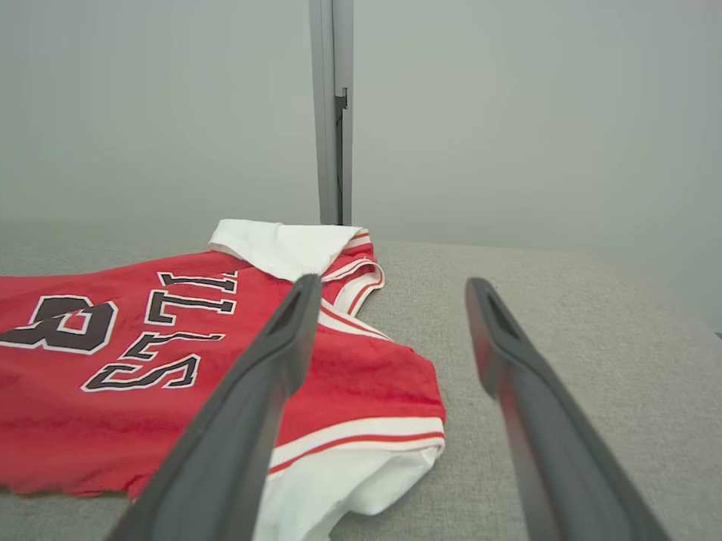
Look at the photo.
Query: How far back from the lens is the surface at (263, 438)?
Result: Along the camera's viewing axis, the surface at (263, 438) is 7.1 cm out.
Query: From the surface at (389, 456), how far is the surface at (369, 67)?
Result: A string stretched from the surface at (389, 456) to the surface at (369, 67) would measure 59.6 cm.
Query: depth of the surface at (116, 346)
Result: The surface at (116, 346) sits 26.7 cm from the camera.
Query: Estimate how far from the lens the surface at (369, 67) is.
Result: The distance between the lens and the surface at (369, 67) is 59.8 cm.
Query: Distance to the surface at (289, 219) exceeds distance to the surface at (389, 456) by how much?
Result: The extra depth of the surface at (289, 219) over the surface at (389, 456) is 57.2 cm.
Query: Is the surface at (590, 374) nearer to the camera than the surface at (590, 213), or the other way round?
Result: From the camera's viewpoint, the closer of the surface at (590, 213) and the surface at (590, 374) is the surface at (590, 374).
